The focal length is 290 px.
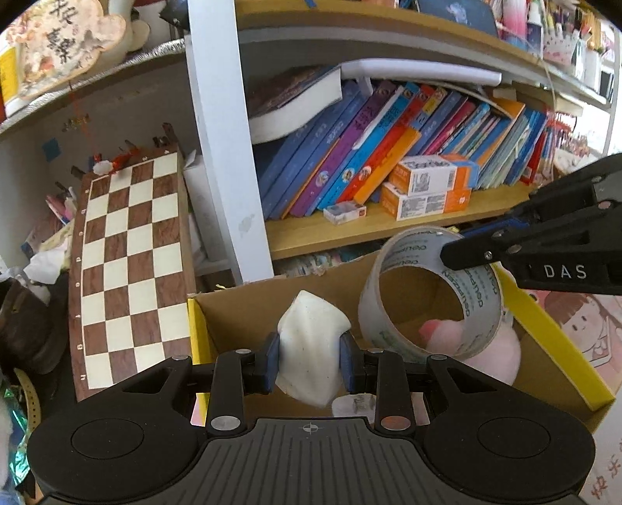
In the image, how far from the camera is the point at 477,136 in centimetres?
41.0

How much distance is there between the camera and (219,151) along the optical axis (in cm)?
24.5

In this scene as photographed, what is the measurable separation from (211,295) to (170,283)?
0.077 m

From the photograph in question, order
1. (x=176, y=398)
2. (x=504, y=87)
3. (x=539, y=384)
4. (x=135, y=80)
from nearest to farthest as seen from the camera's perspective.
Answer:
(x=176, y=398) → (x=539, y=384) → (x=135, y=80) → (x=504, y=87)

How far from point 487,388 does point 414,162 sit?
371 millimetres

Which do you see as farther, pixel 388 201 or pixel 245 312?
pixel 388 201

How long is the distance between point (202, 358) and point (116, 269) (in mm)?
167

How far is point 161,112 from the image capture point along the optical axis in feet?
1.389

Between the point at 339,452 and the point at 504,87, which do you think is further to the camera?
the point at 504,87

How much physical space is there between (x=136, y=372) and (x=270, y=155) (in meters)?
0.299

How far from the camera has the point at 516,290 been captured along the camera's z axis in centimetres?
18.6

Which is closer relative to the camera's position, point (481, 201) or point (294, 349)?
point (294, 349)

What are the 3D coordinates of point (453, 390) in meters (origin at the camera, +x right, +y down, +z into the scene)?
(0.040, 0.034, 0.069)

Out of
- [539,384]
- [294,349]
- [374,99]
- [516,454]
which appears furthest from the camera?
[374,99]

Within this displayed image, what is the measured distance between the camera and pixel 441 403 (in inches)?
2.75

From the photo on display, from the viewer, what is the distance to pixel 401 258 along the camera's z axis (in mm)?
179

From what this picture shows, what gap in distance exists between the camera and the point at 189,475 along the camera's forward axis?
4.1cm

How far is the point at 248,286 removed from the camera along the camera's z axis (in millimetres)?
206

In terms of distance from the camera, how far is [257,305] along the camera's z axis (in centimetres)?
21.9

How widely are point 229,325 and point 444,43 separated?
1.665 feet

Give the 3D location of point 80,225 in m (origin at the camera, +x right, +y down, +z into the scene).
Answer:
(-0.274, -0.050, 0.259)

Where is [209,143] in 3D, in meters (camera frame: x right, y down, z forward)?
(-0.094, -0.115, 0.237)

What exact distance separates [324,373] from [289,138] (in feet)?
1.016
